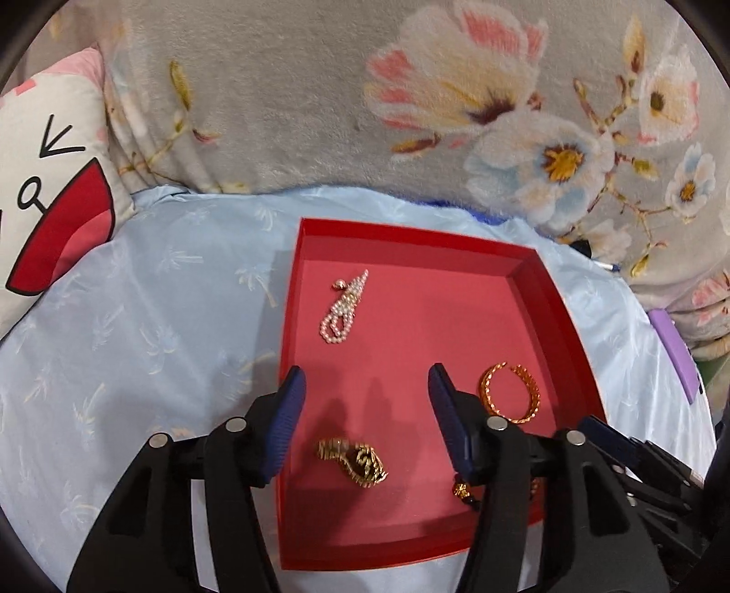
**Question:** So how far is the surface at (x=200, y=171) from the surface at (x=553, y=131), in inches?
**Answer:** ~17.8 in

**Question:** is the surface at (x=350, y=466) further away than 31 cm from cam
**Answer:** No

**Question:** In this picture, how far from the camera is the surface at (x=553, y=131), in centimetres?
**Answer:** ~23.4 cm

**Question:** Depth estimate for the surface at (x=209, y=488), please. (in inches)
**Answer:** ~1.9 in

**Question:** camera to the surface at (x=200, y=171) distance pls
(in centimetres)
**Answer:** ~30.4 cm

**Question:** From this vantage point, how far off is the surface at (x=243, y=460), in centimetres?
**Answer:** ~6.4 cm

